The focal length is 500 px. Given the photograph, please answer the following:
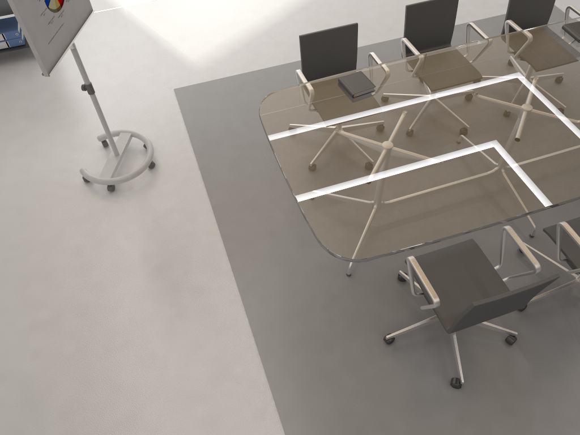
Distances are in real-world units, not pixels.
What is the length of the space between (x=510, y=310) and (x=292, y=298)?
47.4 inches

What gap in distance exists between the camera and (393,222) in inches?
96.4

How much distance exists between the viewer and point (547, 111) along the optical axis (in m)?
2.92

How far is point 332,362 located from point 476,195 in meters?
1.18

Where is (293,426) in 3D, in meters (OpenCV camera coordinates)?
(0.02, 1.07, 2.56)

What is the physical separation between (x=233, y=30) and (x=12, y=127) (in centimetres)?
215

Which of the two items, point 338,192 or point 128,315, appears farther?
point 128,315

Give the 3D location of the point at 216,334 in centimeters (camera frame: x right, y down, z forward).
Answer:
(-43, 67, 289)

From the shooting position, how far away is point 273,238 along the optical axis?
3290mm

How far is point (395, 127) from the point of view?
286 centimetres

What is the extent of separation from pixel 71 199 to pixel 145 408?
5.41ft

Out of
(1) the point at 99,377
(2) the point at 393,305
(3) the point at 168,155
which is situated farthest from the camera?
(3) the point at 168,155

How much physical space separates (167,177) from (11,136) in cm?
138

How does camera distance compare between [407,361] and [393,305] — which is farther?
[393,305]

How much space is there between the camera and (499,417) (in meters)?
2.57

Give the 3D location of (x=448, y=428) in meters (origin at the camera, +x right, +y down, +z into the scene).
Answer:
(0.80, 1.07, 2.54)

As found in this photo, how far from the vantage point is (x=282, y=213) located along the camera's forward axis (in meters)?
3.42

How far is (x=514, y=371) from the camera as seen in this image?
8.90ft

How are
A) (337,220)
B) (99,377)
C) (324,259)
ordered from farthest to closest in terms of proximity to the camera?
(324,259) → (99,377) → (337,220)

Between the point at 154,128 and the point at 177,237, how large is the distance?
3.67 ft

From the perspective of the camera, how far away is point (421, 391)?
105 inches

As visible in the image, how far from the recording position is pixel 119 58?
458cm
